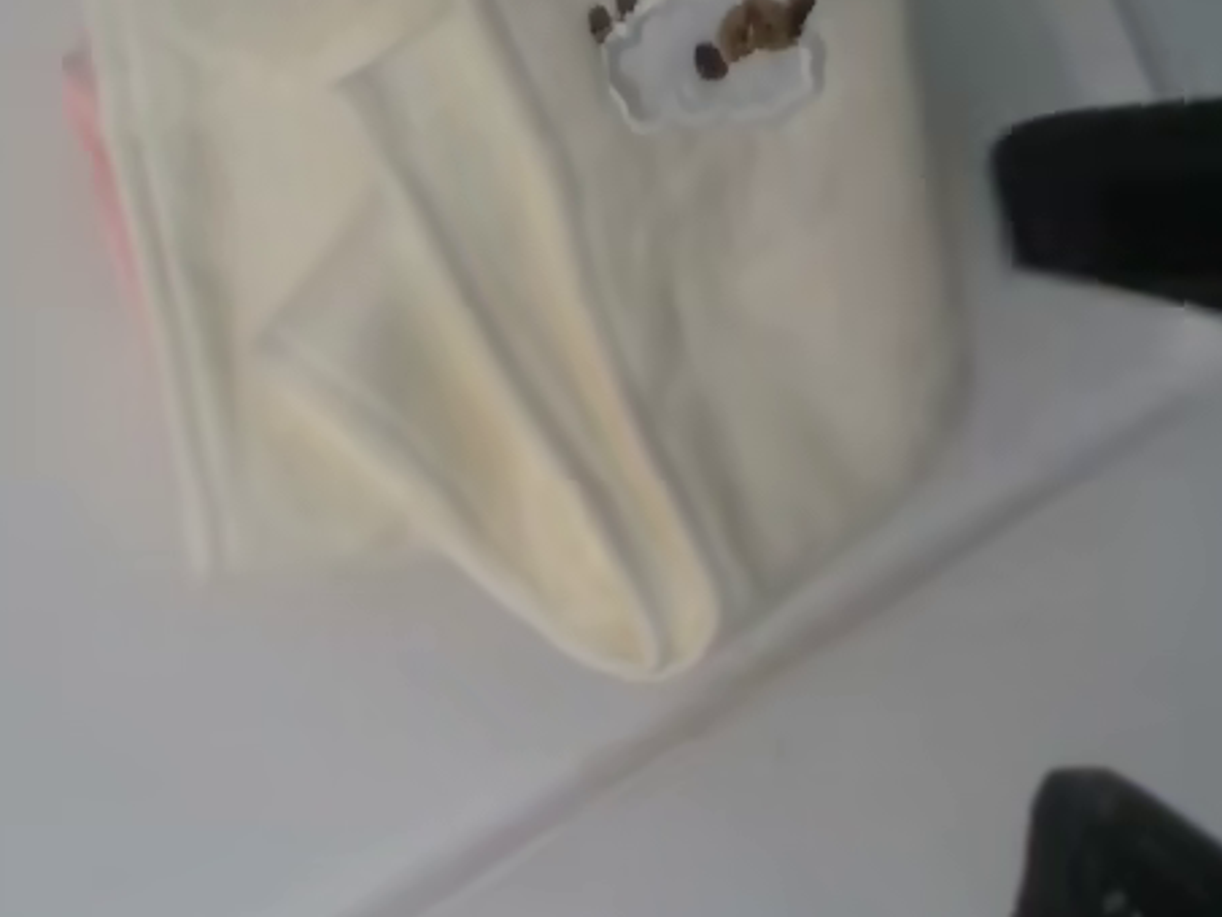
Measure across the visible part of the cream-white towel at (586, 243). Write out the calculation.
True span ≈ 14.2 cm
Edges: (158, 323), (927, 181)
Span in the image = √((927 - 158)² + (323 - 181)²) = 782 px
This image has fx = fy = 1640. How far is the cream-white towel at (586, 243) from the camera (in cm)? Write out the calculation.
Depth = focal length × true span / span in the image = 1640 × 14.2 / 782 = 29.8 cm
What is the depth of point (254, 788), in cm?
33.1
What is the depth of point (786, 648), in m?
0.377
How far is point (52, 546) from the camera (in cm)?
32.2
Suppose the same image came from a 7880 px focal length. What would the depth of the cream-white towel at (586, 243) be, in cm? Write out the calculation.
Depth = focal length × true span / span in the image = 7880 × 14.2 / 782 = 143.1 cm
